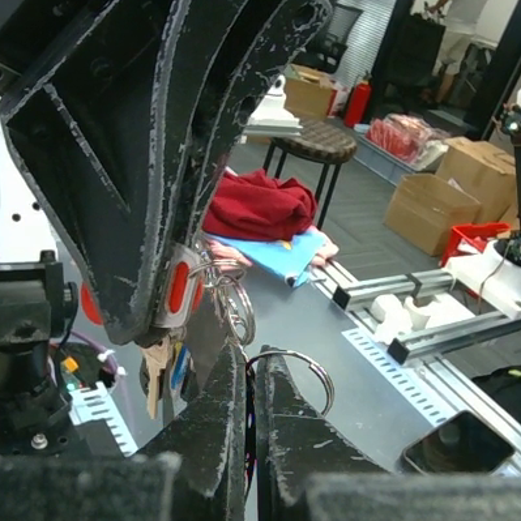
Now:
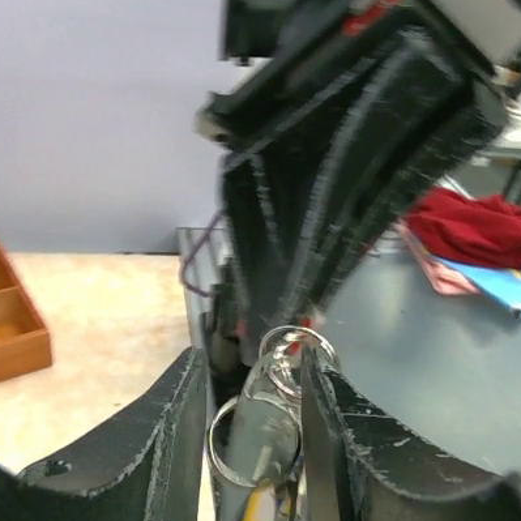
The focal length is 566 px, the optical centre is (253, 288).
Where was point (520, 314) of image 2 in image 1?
[293, 281]
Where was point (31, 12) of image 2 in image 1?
out of view
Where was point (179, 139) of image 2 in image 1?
out of view
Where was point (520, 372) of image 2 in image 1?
[299, 337]
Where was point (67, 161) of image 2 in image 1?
out of view
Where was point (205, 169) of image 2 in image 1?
out of view
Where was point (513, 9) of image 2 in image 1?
out of view
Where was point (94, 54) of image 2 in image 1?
out of view
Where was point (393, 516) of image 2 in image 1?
on the gripper
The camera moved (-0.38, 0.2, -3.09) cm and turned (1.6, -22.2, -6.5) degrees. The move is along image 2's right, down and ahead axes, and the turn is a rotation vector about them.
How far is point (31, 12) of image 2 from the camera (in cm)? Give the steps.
In image 1: out of view, so can't triangulate
Depth by eye ≈ 65.7 cm
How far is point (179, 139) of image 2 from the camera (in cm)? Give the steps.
In image 1: out of view, so can't triangulate
Depth by eye ≈ 78.4 cm
